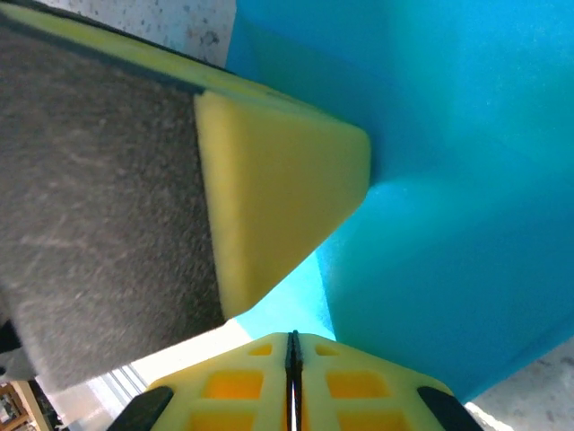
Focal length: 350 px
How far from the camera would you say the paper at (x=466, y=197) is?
6.5 cm
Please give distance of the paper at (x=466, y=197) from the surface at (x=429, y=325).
3.2 cm
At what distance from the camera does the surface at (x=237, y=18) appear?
8.5 cm
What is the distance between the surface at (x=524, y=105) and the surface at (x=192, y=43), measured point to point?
8.3 cm
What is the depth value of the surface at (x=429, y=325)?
8.0 cm
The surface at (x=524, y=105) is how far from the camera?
5.5 cm
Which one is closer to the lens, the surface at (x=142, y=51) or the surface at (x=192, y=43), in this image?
The surface at (x=142, y=51)
